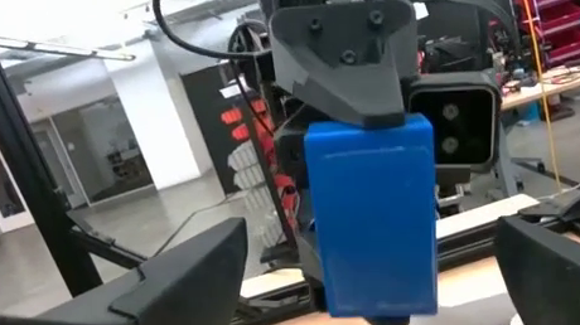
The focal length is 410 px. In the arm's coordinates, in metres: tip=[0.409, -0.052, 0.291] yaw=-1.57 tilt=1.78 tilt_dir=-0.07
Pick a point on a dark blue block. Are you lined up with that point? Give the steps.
Dark blue block: at (370, 166)
Going straight down, the gripper lands at: (369, 231)
Error right in the image ≈ 0.005 m
Error up in the image ≈ 0.005 m
Image right, in the arm's axes = (cos(yaw), sin(yaw)) = (cos(-1.57), sin(-1.57)) = (0.001, -1.000)
Image up, in the arm's axes = (-sin(yaw), cos(yaw)) = (1.000, 0.001)
Move = error right × image right + error up × image up = 0.005 × (0.001, -1.000) + 0.005 × (1.000, 0.001) = (0.005, -0.005) m
Target = tip + move = (0.409, -0.052) + (0.005, -0.005) = (0.414, -0.057) m
Length of the move = √(0.005² + (-0.005)²) = 0.007 m
Lined up (within 0.02 m)? 0.007 < 0.02, so yes
